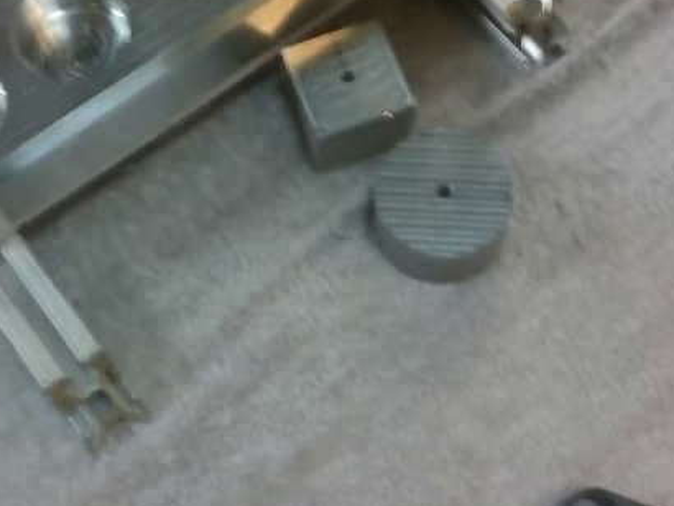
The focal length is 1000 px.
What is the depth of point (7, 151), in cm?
34.2
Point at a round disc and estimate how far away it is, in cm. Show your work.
Position in the image: (444, 207)
Opposite edges: (441, 130), (441, 281)
Size in pixels = 281 - 130 = 151 px
True size: about 5.5 cm
Distance from the camera = focal length * true size / size in pixels = 1000 * 5.5 / 151 = 36.4 cm
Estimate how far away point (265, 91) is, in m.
0.41
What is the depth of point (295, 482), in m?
0.36
